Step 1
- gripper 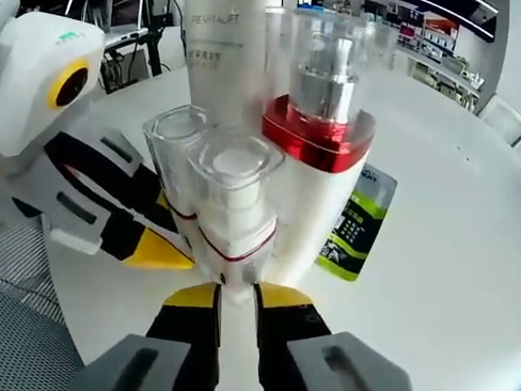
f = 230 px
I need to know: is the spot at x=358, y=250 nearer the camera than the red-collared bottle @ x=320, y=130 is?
no
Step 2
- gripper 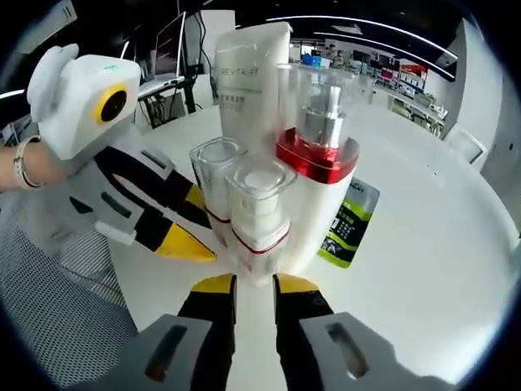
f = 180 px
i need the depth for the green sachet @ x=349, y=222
approximately 19.7 cm
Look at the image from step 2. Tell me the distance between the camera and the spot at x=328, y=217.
approximately 9.7 cm
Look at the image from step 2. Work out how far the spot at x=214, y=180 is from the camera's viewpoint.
approximately 8.6 cm
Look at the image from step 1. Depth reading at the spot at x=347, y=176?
approximately 7.7 cm
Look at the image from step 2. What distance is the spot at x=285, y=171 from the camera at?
approximately 7.8 cm
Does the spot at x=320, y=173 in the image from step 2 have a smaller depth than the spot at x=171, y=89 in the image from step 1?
yes
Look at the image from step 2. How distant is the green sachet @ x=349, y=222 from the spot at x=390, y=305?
approximately 11.5 cm
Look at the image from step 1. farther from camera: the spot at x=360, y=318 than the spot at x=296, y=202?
yes
